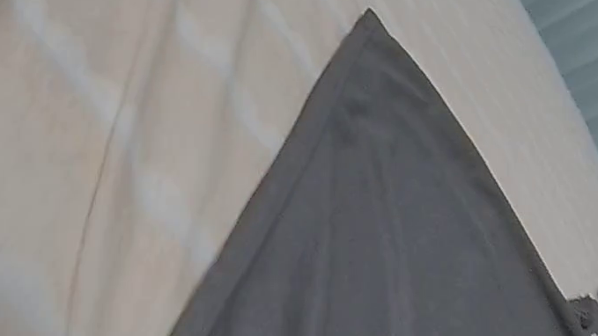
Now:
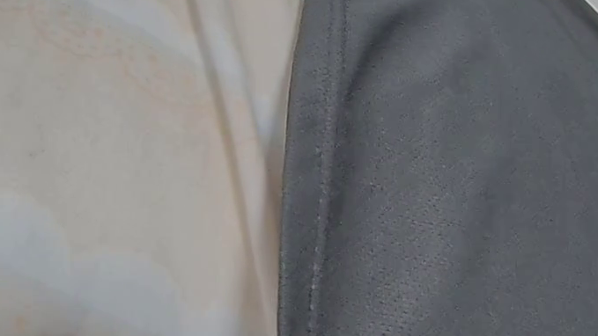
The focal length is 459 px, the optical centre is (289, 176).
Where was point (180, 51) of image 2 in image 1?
[44, 332]
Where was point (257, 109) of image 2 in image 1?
out of view
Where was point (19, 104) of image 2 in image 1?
out of view
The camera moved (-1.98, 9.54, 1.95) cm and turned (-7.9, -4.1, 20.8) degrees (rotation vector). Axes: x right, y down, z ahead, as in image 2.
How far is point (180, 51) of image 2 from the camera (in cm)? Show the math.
Same point in image 1: (44, 332)
Lens distortion: too large to triangulate
Depth ≈ 13.3 cm
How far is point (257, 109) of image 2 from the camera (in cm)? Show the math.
Same point in image 1: out of view, so can't triangulate
Depth ≈ 13.9 cm
